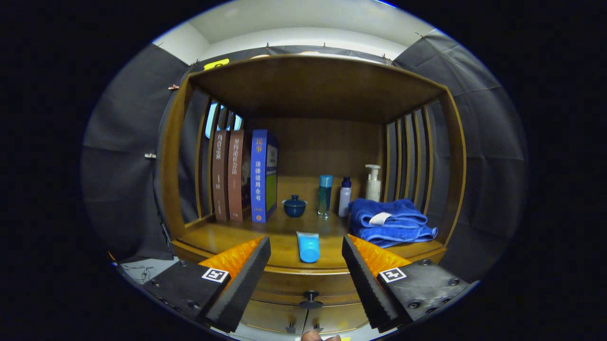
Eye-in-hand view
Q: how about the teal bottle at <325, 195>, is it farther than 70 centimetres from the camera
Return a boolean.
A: false
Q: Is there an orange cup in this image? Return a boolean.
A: false
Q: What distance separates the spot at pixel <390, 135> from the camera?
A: around 48.1 centimetres
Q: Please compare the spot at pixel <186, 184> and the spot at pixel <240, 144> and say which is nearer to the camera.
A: the spot at pixel <240, 144>
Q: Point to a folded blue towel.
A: <390, 221>
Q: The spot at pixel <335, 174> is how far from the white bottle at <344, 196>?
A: around 11.5 centimetres
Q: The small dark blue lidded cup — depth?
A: around 40.9 centimetres
